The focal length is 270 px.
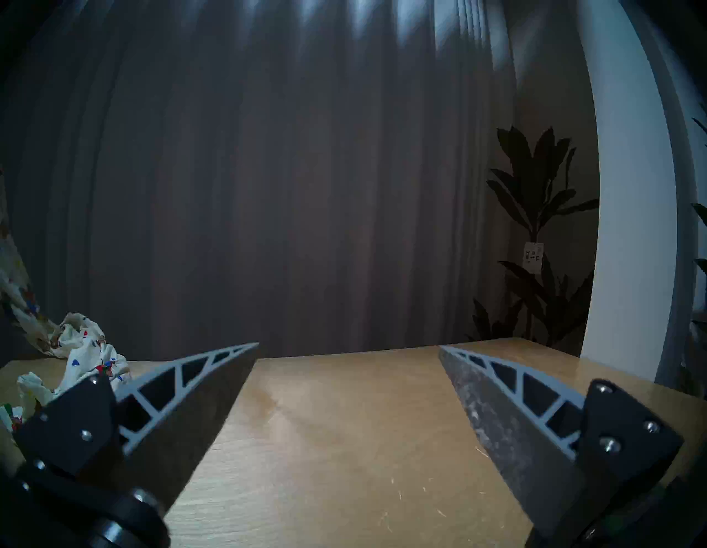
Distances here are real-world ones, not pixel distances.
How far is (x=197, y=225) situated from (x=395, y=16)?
1.25 m

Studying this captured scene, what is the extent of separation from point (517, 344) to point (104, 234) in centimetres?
131.4

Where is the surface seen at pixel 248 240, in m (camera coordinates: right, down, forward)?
(-0.365, -0.118, 0.957)

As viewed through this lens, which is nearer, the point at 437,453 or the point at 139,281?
the point at 437,453

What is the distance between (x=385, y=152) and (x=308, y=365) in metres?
0.91

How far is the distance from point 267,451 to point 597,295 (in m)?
0.79

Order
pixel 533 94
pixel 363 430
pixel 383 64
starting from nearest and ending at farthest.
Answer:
1. pixel 363 430
2. pixel 383 64
3. pixel 533 94

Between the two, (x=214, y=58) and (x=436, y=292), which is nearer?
(x=214, y=58)

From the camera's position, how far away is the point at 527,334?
104.8 centimetres

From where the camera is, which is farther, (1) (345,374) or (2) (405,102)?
(2) (405,102)

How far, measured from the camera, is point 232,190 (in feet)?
3.04

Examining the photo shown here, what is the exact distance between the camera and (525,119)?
4.321 feet

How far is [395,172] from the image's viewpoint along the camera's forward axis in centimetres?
109.3

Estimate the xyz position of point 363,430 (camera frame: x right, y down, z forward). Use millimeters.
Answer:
(17, 195, 320)

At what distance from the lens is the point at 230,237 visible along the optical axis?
3.071 feet

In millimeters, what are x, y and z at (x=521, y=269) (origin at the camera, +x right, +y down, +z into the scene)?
(694, -13, 1029)

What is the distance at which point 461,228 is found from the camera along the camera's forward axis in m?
1.22

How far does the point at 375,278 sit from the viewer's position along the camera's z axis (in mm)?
1114

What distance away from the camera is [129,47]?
71.0 cm

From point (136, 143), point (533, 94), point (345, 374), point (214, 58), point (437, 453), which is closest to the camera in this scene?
point (437, 453)

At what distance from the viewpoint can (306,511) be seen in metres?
0.20

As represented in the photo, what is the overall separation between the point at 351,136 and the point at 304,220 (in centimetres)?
37.7

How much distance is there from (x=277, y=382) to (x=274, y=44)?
3.889 feet
